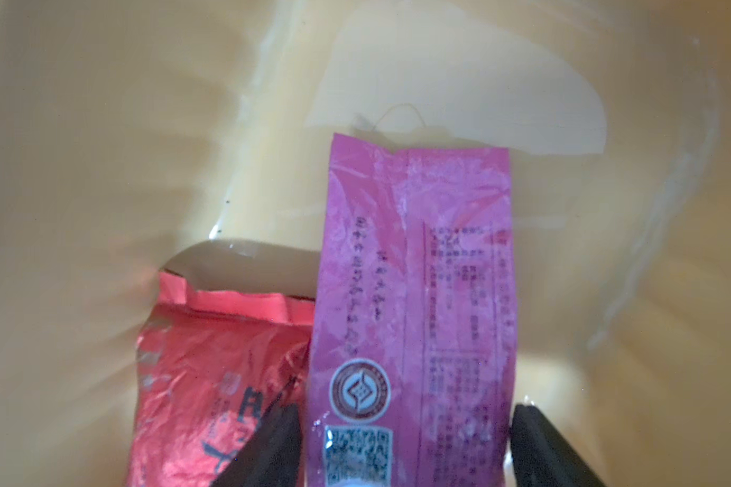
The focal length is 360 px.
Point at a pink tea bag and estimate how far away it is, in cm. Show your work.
Position in the image: (414, 347)
Opposite edges: (313, 337), (515, 352)
Apparent size = √((515 - 313)² + (352 - 337)²) = 203 px
True size ≈ 5.2 cm
Depth = focal length × true size / apparent size = 360 × 5.2 / 203 = 9.2 cm
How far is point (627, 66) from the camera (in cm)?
10.6
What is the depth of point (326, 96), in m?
0.114
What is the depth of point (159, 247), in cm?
11.2
